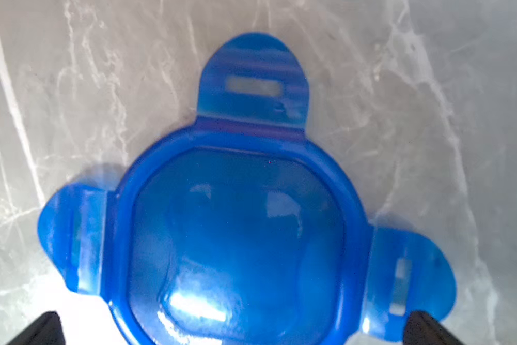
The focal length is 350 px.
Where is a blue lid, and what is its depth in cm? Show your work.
Location: (239, 254)
Endpoints: (125, 339), (345, 173)
Size in the image = sqrt((345 - 125)^2 + (339 - 173)^2) = 276 px
Physical size: about 8.9 cm
Distance from the camera = focal length * physical size / size in the image = 350 * 8.9 / 276 = 11.3 cm
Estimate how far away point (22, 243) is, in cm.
12.0
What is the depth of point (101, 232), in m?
0.114
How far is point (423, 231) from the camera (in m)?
0.114
